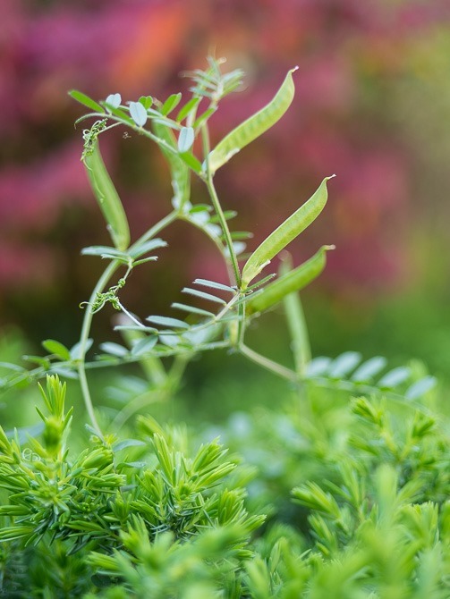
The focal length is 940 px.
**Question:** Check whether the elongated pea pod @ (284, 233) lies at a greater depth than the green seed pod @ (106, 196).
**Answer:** No.

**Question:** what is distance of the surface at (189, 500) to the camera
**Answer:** 270mm.

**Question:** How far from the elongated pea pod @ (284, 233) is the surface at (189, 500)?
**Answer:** 81mm.

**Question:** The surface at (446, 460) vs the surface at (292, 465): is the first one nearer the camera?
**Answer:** Yes.

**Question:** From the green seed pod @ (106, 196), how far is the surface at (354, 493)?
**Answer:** 127mm.

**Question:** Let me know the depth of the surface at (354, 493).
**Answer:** 298mm.

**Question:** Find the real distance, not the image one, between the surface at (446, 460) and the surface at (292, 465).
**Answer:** 81mm.

